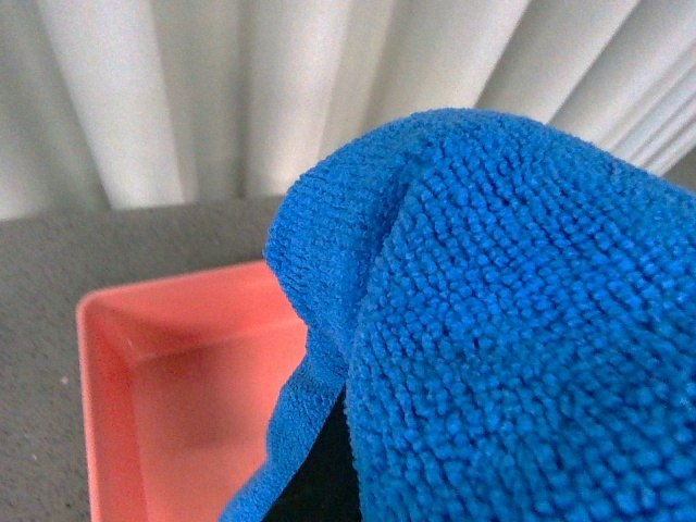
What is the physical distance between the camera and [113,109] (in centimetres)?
32.7

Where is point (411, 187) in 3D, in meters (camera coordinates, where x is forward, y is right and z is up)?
(0.068, 0.010, 0.012)

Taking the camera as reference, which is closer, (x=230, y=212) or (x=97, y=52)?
(x=97, y=52)

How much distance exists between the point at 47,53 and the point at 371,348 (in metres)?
0.353

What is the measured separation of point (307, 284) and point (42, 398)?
0.344m

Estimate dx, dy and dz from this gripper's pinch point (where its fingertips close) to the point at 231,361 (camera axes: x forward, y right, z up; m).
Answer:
(0.274, -0.109, -0.059)

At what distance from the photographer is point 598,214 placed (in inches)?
2.39

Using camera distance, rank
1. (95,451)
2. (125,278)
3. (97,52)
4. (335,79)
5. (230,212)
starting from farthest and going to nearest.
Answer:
1. (230,212)
2. (125,278)
3. (335,79)
4. (97,52)
5. (95,451)

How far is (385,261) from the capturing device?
2.66 inches

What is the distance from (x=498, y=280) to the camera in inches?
2.41

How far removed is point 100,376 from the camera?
10.77 inches

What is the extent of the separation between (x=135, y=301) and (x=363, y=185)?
27.7cm

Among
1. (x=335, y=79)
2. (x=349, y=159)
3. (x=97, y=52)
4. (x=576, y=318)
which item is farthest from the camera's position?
(x=335, y=79)

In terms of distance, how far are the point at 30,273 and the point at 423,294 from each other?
17.37 inches

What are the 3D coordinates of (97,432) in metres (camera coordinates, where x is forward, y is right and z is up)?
(0.243, -0.142, -0.094)

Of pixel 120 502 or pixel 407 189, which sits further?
pixel 120 502

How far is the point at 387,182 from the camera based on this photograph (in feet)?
0.240

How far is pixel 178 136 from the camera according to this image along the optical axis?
14.36 inches

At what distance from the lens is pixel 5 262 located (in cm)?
39.0

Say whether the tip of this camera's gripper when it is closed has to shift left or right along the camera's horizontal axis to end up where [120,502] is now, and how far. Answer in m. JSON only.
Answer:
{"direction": "left", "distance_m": 0.143}

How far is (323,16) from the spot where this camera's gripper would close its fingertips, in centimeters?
28.9

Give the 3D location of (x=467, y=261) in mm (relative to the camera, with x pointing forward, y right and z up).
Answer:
(63, 17, 1)

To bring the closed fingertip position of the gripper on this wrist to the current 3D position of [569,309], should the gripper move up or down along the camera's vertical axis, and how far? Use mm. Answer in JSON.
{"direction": "up", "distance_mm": 17}

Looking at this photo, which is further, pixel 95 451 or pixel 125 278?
pixel 125 278

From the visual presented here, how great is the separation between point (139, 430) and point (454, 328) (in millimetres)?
343

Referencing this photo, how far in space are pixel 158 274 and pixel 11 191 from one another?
0.458ft

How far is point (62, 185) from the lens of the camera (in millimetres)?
399
